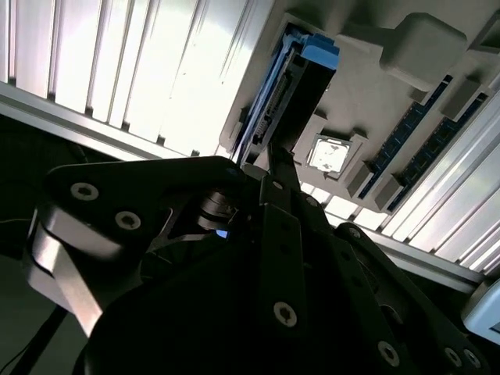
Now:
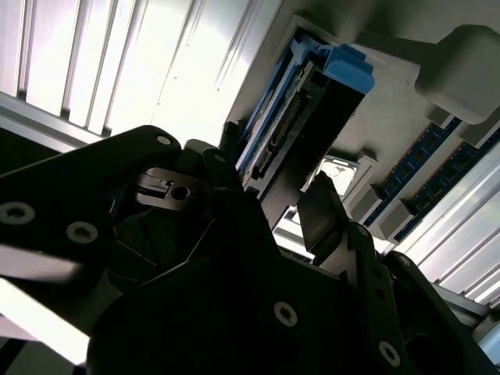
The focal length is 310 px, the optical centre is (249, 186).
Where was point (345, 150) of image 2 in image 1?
[338, 130]
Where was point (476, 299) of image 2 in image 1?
[471, 267]
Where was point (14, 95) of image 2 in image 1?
[45, 97]
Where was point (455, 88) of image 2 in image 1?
[407, 62]
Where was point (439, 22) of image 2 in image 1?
[413, 11]
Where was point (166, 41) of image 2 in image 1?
[175, 41]
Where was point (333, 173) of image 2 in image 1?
[329, 151]
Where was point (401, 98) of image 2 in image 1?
[385, 80]
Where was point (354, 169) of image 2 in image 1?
[347, 147]
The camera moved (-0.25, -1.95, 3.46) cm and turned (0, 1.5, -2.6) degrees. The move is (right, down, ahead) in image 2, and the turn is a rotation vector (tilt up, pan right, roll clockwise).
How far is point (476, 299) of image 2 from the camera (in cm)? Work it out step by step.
Same point in image 1: (471, 267)
Lens distortion: small
Without the rotation = (471, 267) rotated by (0, -1.5, 2.6) degrees = (455, 275)
Disparity in y = 275 − 299 = -24 px
Pixels from centre = 275 − 186 = 89 px
Depth = (focal length × move down − pixels from centre × move ahead) ÷ disparity = (310 × (-1.95) − 89 × 3.46) ÷ (-24) = (-604.5 − 307.94) ÷ (-24) = -912.44 ÷ (-24) = 38.0 cm
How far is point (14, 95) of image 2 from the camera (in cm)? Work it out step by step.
Same point in image 1: (45, 97)
Lens distortion: small
Without the rotation = (45, 97) rotated by (0, -1.5, 2.6) degrees = (38, 86)
Disparity in x = 38 − 14 = 24 px
Pixels from centre = 38 − 249 = -211 px
Depth = (focal length × move right − pixels from centre × move ahead) ÷ disparity = (310 × (-0.25) − (-211) × 3.46) ÷ 24 = (-77.5 − (-730.06)) ÷ 24 = 652.56 ÷ 24 = 27.2 cm
